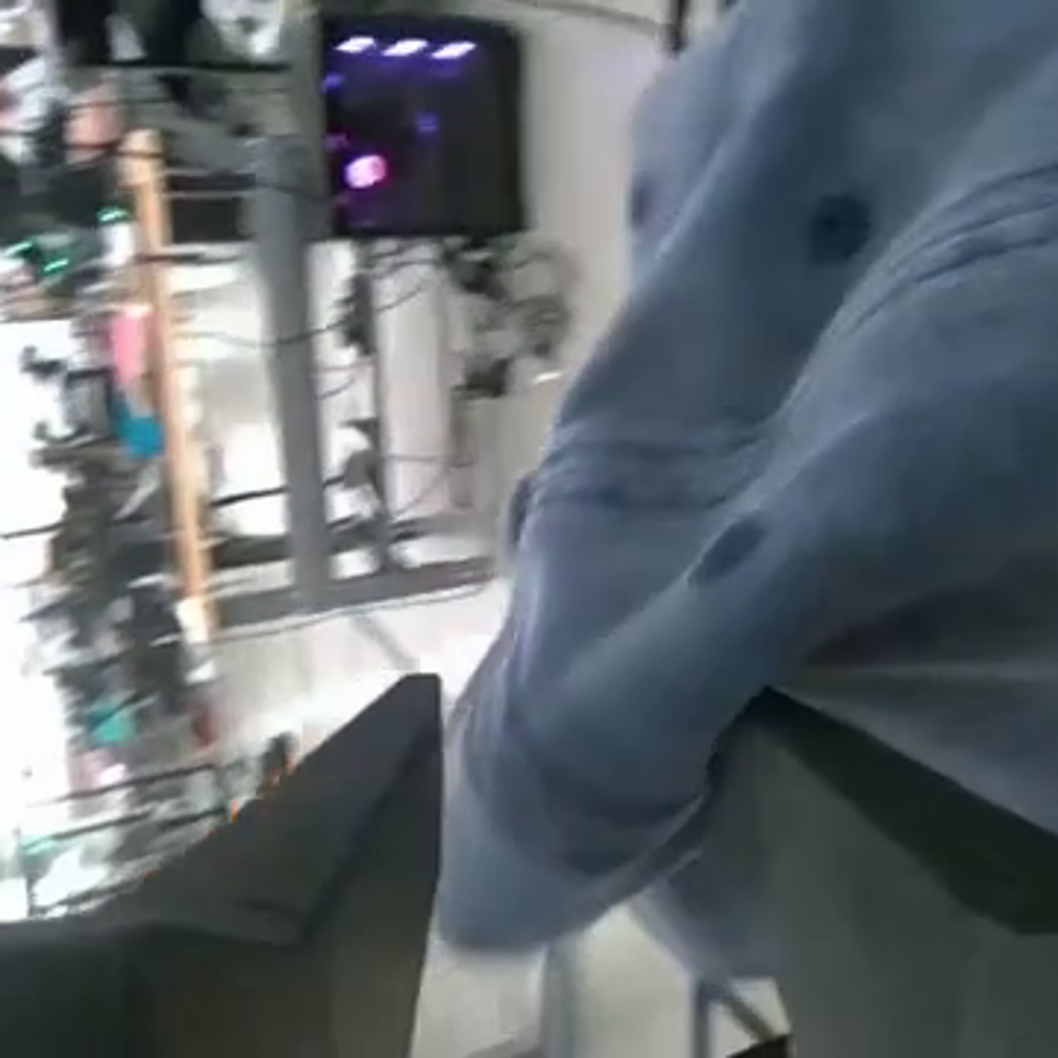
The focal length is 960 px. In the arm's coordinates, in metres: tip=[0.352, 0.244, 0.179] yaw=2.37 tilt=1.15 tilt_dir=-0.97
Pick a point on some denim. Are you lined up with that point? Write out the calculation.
Denim: pixel (997, 415)
Spot straight below the gripper: (562, 705)
Error right in the picture ≈ 0.022 m
Error up in the picture ≈ 0.033 m
Picture right, in the arm's axes = (cos(yaw), sin(yaw)) = (cos(2.37), sin(2.37)) = (-0.717, 0.697)
Picture up, in the arm's axes = (-sin(yaw), cos(yaw)) = (-0.697, -0.717)
Move = error right * picture right + error up * picture up = 0.022 * (-0.717, 0.697) + 0.033 * (-0.697, -0.717) = (-0.039, -0.008) m
Goal = tip + move = (0.352, 0.244) + (-0.039, -0.008) = (0.313, 0.236) m
Length of the move = sqrt((-0.039)^2 + (-0.008)^2) = 0.040 m
Lined up (within 0.02 m)? 0.040 >= 0.02, so no
